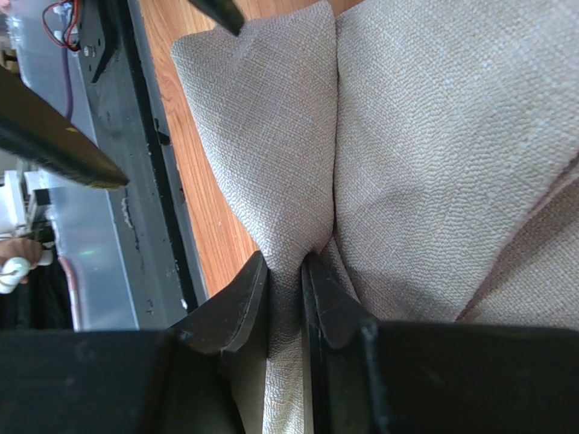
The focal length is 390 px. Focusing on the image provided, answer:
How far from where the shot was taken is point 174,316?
0.965 feet

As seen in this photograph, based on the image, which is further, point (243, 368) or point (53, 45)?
point (53, 45)

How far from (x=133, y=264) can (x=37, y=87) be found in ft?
1.55

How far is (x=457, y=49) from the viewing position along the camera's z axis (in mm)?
92

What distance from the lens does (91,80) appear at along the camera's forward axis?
344 millimetres

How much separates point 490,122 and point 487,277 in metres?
0.04

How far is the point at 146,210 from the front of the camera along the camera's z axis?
30.7cm

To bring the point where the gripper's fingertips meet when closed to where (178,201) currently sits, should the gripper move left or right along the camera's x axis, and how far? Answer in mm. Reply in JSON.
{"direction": "left", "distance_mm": 81}

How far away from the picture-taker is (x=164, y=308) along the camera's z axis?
0.31m

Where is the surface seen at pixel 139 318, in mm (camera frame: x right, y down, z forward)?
(-137, 93, 354)

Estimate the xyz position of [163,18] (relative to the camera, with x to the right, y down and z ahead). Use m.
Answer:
(-0.077, -0.121, 0.235)

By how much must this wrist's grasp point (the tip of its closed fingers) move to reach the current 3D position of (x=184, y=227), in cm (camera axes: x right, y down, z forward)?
(-7.5, -0.9, 13.7)

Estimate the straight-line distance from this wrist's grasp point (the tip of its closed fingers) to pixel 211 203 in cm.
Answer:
8.9

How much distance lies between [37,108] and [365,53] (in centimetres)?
9.2

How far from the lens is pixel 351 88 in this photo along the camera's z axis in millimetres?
125

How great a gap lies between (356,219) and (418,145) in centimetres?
3.3

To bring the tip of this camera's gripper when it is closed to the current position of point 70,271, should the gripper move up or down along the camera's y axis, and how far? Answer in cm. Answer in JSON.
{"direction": "down", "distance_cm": 7.0}

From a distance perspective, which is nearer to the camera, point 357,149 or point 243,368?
point 243,368

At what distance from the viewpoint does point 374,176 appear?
12.0cm

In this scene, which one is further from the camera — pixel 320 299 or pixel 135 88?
pixel 135 88

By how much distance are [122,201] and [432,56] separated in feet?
0.97

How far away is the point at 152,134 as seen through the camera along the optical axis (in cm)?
28.9

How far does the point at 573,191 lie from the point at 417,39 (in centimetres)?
5.2

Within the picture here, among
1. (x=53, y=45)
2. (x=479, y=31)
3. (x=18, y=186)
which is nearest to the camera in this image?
(x=479, y=31)

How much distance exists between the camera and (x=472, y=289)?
0.10m

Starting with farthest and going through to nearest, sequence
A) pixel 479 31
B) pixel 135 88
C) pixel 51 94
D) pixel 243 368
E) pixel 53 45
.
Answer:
pixel 51 94 > pixel 53 45 > pixel 135 88 > pixel 479 31 > pixel 243 368

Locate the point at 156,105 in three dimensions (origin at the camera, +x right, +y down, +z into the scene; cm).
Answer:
(-9.8, -8.2, 28.5)
